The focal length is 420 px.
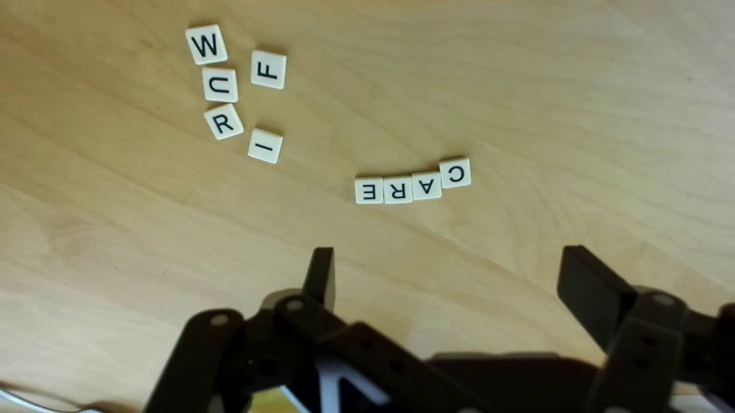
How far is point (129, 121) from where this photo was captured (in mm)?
263

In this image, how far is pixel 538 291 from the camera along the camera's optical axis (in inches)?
12.71

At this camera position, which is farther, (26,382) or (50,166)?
(26,382)

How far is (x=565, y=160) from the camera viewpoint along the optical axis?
0.267 m

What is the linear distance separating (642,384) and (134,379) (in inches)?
17.12

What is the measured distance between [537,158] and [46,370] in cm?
46.2

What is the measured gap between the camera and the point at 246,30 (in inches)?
9.21

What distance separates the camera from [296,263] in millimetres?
317

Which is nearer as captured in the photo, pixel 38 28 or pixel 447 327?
pixel 38 28

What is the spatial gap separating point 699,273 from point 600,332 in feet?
0.796

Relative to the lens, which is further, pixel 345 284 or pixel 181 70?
pixel 345 284

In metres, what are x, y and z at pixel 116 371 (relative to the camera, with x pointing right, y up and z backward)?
(-0.234, -0.150, -0.388)

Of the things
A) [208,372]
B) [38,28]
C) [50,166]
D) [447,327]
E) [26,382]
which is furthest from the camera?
[26,382]

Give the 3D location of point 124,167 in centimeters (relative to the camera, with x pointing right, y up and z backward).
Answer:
(-16.3, 2.7, -28.0)

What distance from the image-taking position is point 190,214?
0.977 feet

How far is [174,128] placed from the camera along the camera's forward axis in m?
0.265

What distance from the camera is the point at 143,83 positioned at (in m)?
0.251

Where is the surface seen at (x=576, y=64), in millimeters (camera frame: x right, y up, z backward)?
(116, 82, -238)

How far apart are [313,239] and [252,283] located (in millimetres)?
67

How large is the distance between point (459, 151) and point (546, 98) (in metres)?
0.058

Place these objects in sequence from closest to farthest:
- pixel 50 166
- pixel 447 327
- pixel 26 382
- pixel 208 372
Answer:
pixel 208 372 → pixel 50 166 → pixel 447 327 → pixel 26 382

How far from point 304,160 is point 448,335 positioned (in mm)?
191

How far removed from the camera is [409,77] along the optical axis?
244 millimetres
